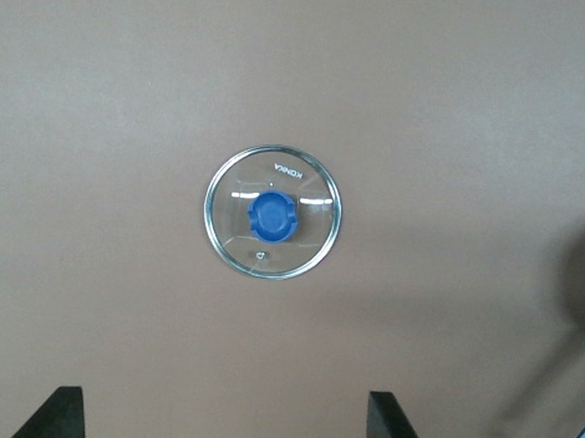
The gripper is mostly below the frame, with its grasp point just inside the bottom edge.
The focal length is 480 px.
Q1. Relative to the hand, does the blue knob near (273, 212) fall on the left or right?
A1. right

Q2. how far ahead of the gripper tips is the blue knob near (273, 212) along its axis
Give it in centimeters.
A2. 40.5

